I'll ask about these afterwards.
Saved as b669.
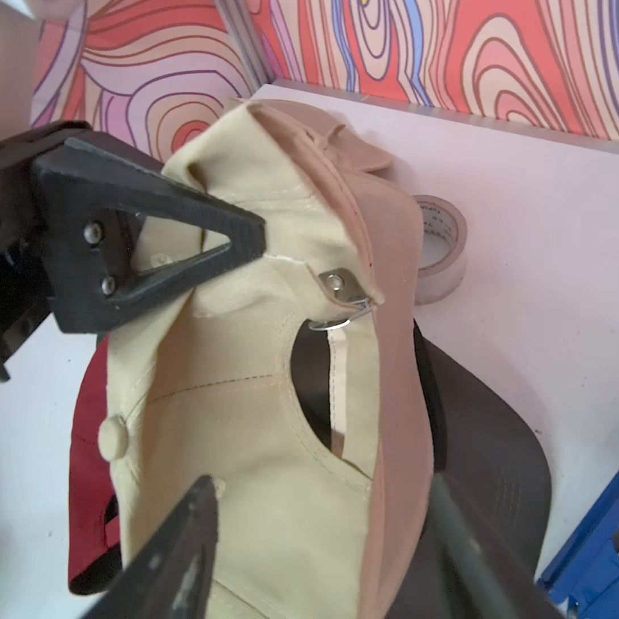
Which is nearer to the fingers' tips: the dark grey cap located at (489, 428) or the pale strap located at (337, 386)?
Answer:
The pale strap
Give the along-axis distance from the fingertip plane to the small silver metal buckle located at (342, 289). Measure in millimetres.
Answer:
77 millimeters
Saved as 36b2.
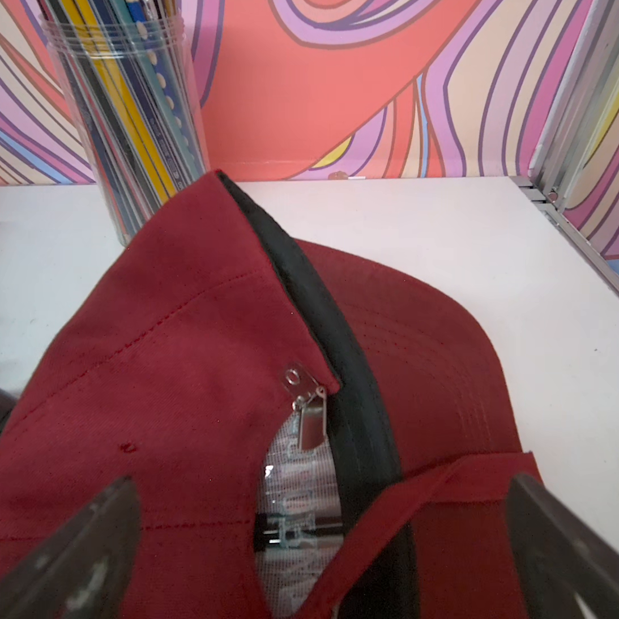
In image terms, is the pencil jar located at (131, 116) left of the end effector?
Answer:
Yep
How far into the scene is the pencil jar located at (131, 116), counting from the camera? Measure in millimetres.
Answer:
249 millimeters
